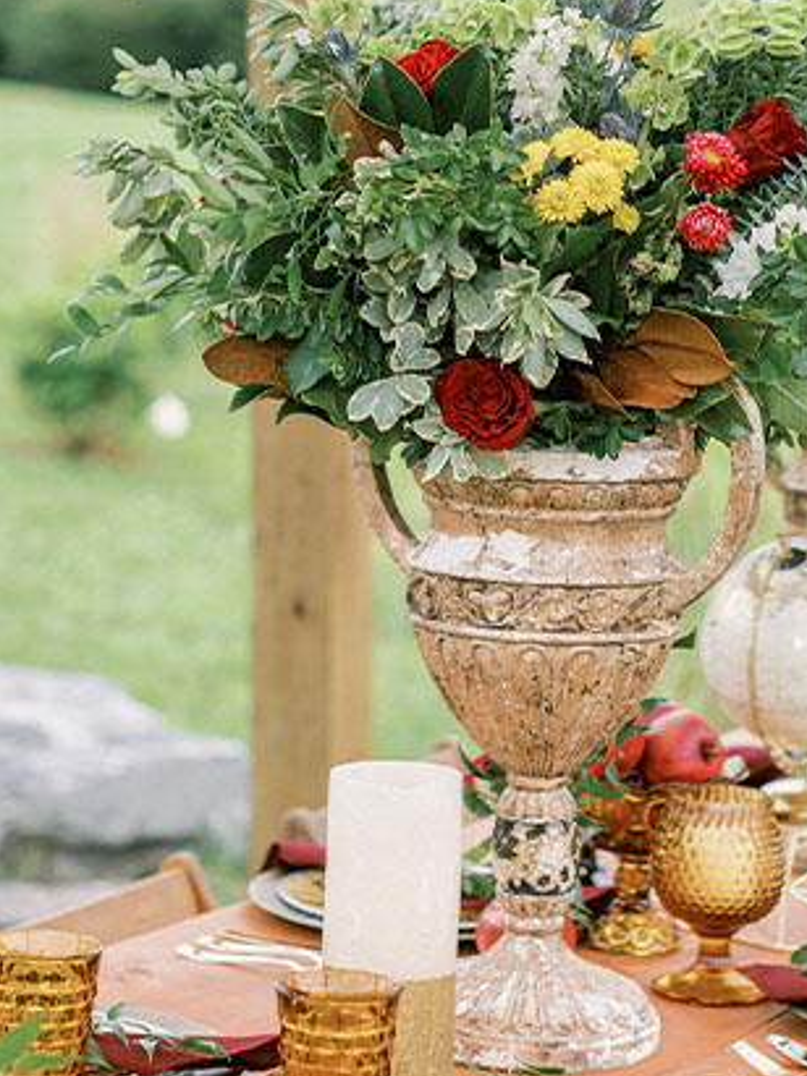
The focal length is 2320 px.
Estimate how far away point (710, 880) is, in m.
1.773
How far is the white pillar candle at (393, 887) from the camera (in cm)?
154.0
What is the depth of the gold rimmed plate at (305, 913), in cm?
201.8
